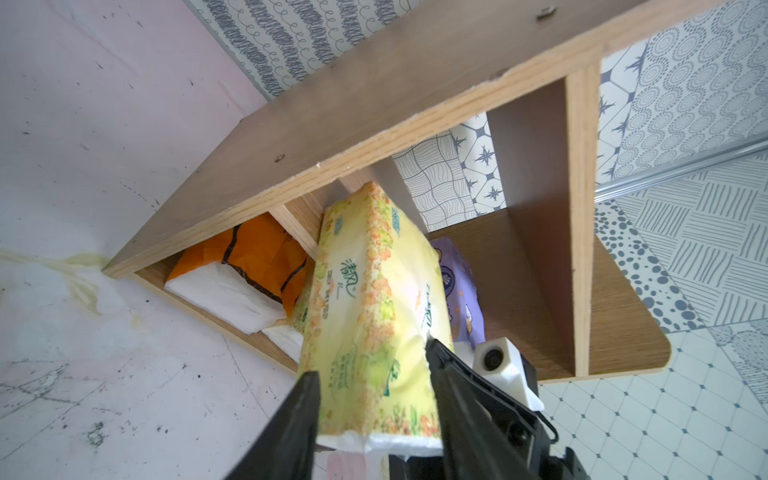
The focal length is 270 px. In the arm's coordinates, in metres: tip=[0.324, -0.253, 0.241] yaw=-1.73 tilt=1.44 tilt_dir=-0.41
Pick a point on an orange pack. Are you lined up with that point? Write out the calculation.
Orange pack: pixel (253, 249)
Spot straight below the gripper: (57, 450)
Gap right in the picture ≈ 0.006 m
Gap up in the picture ≈ 0.119 m
Picture right, in the arm's axes = (cos(yaw), sin(yaw)) = (cos(-1.73), sin(-1.73)) = (-0.159, -0.987)
Picture up, in the arm's axes = (-sin(yaw), cos(yaw)) = (0.987, -0.159)
Move = gap right · picture right + gap up · picture up = 0.006 · (-0.159, -0.987) + 0.119 · (0.987, -0.159) = (0.116, -0.025) m
Target = tip + move = (0.324, -0.253) + (0.116, -0.025) = (0.440, -0.278) m
Distance to move = √(0.116² + (-0.025)²) = 0.119 m
Lined up (within 0.02 m)? 0.119 ≥ 0.02, so no
